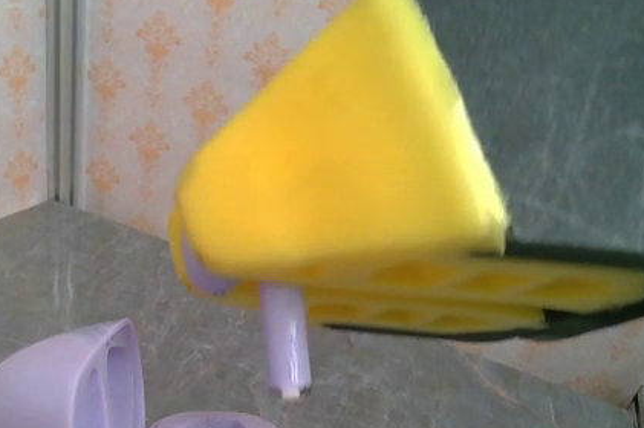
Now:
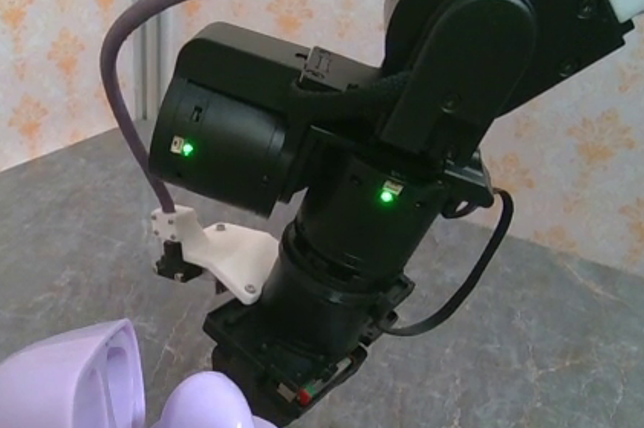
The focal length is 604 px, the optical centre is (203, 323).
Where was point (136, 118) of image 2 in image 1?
[48, 199]
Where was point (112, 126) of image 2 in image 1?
[23, 206]
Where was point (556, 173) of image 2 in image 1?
hidden
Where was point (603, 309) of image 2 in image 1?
[509, 415]
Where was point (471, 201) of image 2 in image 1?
moved
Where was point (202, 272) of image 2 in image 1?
hidden
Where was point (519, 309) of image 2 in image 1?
[433, 417]
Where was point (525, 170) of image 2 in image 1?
hidden
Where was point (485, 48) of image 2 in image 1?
moved
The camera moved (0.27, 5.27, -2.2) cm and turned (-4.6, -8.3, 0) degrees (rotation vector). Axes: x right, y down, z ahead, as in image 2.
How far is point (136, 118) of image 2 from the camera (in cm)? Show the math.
Match in image 1: (48, 199)
Lens distortion: small
Without the rotation = (48, 199) rotated by (4.6, 8.3, 0) degrees = (136, 151)
Parallax in y = 151 − 118 = 33 px
Pixels from centre = 151 − 323 = -172 px
Depth = (focal length × move down − pixels from centre × move ahead) ÷ parallax = (604 × 5.27 − (-172) × (-2.2)) ÷ 33 = (3183.08 − 378.4) ÷ 33 = 2804.68 ÷ 33 = 85.0 cm
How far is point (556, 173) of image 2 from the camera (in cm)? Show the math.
Match in image 1: hidden, so can't triangulate
Depth by eye ≈ 60.9 cm
